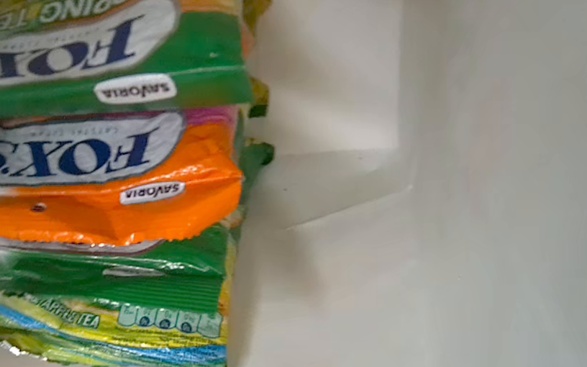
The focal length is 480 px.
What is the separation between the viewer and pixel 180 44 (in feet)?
0.532

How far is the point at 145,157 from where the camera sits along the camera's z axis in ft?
0.525

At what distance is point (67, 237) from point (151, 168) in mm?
37

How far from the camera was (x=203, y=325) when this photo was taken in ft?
0.570

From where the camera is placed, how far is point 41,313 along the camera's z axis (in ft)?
0.548

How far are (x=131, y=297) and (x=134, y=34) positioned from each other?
0.288ft

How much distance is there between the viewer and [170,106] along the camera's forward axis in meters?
0.165

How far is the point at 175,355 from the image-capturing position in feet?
0.587

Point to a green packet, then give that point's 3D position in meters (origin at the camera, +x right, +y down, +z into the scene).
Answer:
(78, 55), at (-0.074, -0.042, 0.161)

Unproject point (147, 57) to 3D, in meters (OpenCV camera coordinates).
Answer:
(-0.048, -0.038, 0.159)

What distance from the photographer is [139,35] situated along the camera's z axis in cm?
16.5

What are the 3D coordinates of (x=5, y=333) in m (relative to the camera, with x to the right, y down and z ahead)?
(-0.121, 0.058, 0.176)

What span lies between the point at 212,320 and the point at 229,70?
3.22 inches

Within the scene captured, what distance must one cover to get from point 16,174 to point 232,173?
7.9cm

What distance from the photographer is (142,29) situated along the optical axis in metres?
0.167
